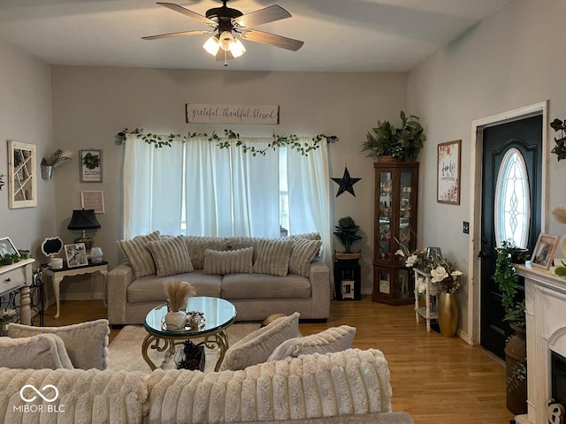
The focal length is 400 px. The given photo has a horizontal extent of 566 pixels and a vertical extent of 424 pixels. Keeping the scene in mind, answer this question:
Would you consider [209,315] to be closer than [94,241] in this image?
Yes

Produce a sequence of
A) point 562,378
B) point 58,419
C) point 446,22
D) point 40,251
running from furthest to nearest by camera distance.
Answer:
point 40,251 → point 446,22 → point 562,378 → point 58,419

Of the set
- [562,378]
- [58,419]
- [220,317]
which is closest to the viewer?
[58,419]

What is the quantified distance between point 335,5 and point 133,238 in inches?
140

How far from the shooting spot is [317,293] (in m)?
4.28

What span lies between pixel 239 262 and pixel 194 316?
1.60m

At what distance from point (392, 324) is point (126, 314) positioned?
2.79m

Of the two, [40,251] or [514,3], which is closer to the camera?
[514,3]

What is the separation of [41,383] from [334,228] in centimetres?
435

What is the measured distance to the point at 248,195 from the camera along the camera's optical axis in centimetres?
520

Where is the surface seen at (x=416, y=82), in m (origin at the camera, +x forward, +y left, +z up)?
(5.05, -1.68, 1.63)

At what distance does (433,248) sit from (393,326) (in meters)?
0.93

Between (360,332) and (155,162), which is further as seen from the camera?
(155,162)

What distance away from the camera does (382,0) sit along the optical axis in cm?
318

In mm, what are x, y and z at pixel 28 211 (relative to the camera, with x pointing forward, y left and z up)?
(4477, 2841, 5)

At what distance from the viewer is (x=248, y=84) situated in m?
5.20

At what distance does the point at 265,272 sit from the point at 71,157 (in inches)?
113

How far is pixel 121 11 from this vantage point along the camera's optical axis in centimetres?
337

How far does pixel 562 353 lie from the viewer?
85.1 inches

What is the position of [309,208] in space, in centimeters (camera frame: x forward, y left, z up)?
(525, -35, 5)

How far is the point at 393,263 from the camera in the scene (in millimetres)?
4965

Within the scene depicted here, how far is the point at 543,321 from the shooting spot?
7.55 ft

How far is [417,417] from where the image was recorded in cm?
257
